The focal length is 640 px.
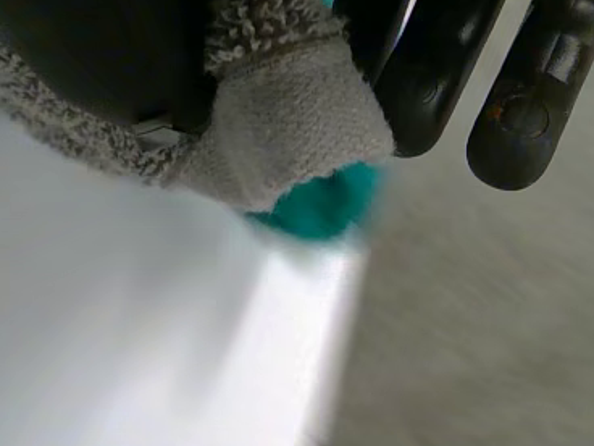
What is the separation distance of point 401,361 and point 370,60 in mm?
930

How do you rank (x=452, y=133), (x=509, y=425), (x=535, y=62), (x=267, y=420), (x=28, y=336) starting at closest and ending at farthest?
1. (x=535, y=62)
2. (x=28, y=336)
3. (x=267, y=420)
4. (x=452, y=133)
5. (x=509, y=425)

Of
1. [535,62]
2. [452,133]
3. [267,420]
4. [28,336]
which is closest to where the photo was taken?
[535,62]

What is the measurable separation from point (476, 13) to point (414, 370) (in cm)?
95.0

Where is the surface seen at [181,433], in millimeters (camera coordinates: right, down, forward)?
(-36, 65, 205)

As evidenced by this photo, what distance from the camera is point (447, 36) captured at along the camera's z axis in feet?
0.406

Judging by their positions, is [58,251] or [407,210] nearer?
[58,251]

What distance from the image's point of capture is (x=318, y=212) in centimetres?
24.3

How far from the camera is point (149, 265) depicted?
0.719 feet

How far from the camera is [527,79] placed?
0.380 feet

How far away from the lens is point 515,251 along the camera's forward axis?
81.4cm

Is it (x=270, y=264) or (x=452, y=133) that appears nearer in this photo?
(x=270, y=264)

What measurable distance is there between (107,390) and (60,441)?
0.020m

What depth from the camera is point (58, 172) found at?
207 mm

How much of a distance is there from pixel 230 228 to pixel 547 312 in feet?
2.381

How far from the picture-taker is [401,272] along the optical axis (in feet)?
2.910

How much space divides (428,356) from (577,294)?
25.2cm

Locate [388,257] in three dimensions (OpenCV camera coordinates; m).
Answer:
(0.125, 0.046, 0.875)

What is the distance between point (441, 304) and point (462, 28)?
81.8 cm

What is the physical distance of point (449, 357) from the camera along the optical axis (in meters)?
0.980

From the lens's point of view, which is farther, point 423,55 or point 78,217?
point 78,217

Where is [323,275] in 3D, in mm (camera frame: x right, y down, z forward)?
(12, 23, 291)

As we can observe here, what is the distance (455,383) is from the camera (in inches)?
40.06
